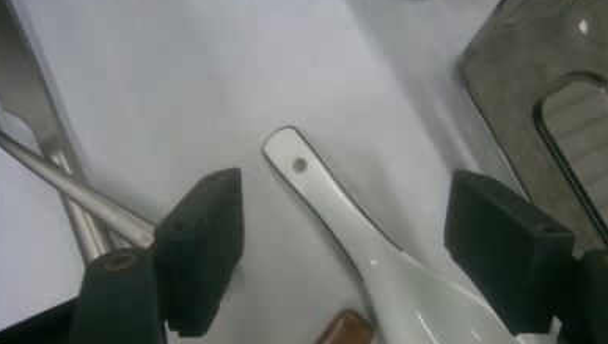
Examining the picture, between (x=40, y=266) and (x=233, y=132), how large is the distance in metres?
0.10

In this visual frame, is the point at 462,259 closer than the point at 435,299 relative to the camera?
Yes

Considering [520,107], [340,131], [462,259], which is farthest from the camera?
[340,131]

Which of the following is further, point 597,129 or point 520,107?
point 520,107

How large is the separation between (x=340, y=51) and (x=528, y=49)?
0.07 m

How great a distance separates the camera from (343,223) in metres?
0.14

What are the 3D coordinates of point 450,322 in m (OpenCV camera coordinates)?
(0.055, 0.057, 0.127)

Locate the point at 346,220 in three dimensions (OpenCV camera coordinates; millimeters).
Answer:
(18, 20, 140)

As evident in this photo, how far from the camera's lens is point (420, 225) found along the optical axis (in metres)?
0.14

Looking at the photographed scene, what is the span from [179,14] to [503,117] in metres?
0.15

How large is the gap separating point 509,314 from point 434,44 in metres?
0.12

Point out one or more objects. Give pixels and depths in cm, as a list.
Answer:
- white ceramic spoon (358,231): 13.9 cm

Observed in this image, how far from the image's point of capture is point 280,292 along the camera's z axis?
14.0cm

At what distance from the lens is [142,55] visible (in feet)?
0.52

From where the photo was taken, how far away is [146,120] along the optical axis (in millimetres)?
154

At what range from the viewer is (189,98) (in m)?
0.15

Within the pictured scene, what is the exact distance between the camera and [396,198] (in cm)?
14.0

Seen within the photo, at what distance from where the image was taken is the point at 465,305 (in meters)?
0.12
